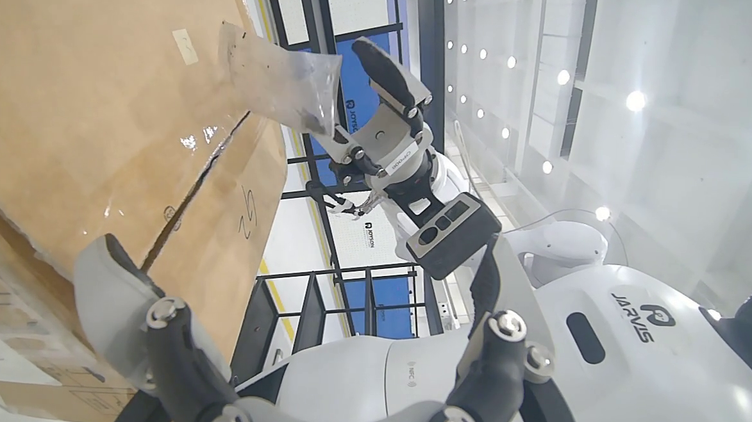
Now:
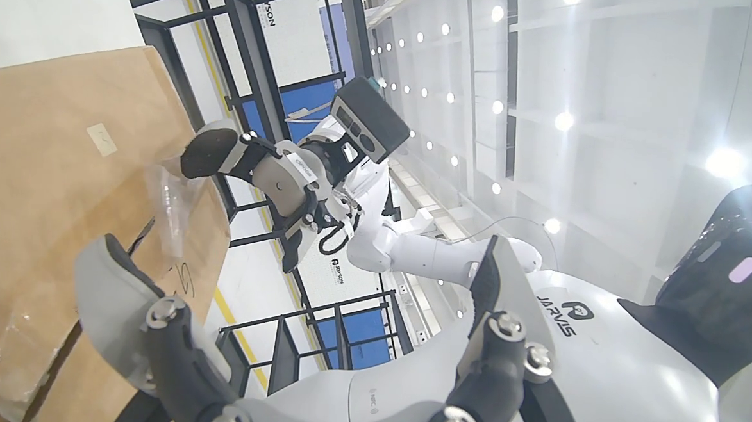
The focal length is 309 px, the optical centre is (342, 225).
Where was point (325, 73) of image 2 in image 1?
[382, 24]
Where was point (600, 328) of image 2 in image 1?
[680, 338]
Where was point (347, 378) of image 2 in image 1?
[385, 347]
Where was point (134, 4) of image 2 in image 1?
out of view
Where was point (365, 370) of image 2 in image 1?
[404, 342]
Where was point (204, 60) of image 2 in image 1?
[254, 3]
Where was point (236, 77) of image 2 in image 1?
[287, 22]
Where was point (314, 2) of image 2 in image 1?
out of view
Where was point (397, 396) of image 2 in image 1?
[438, 374]
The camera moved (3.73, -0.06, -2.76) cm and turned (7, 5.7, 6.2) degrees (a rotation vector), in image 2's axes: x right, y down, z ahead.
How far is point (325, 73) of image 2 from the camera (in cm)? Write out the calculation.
In image 1: (382, 24)
Lens distortion: small
Corrected for the turn = (382, 24) rotated by (-7, -5.7, -6.2) degrees = (331, 73)
Parallax in x = 331 - 325 = 6 px, too small to triangulate
Depth ~ 281.2 cm
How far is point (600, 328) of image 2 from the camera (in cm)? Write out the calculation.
In image 1: (680, 338)
Lens distortion: too large to triangulate
Depth ~ 34.7 cm
